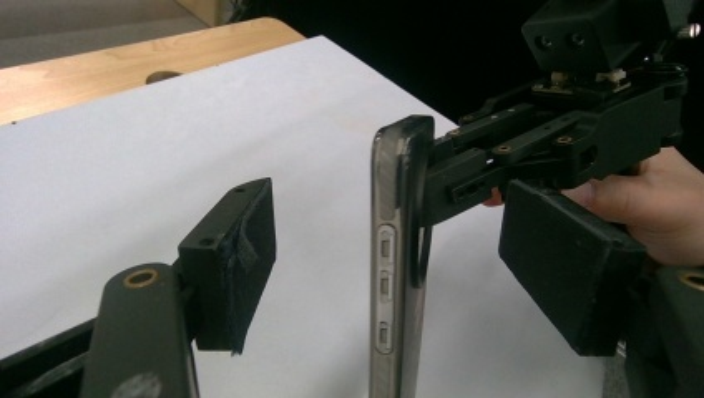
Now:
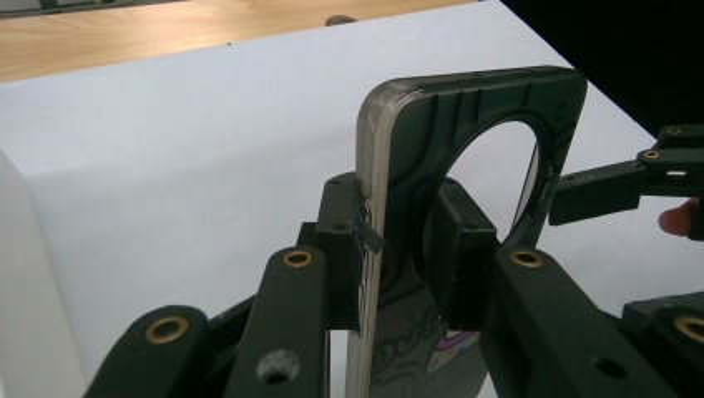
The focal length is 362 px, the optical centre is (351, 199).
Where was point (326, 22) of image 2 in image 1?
[147, 80]
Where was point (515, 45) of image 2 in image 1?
[345, 76]
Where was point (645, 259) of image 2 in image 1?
[484, 247]
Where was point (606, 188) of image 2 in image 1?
moved
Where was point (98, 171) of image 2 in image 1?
out of view
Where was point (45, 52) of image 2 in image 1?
out of view
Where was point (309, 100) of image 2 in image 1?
[127, 168]
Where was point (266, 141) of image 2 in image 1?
[74, 226]
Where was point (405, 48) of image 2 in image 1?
[234, 95]
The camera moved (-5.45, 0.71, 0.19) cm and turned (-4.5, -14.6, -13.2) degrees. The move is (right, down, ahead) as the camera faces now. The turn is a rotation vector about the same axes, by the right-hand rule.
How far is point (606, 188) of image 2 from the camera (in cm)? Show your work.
Same point in image 1: it moved, so can't triangulate
Depth by eye ≈ 16.7 cm
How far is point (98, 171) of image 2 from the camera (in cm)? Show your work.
Same point in image 1: out of view, so can't triangulate
Depth by eye ≈ 24.5 cm
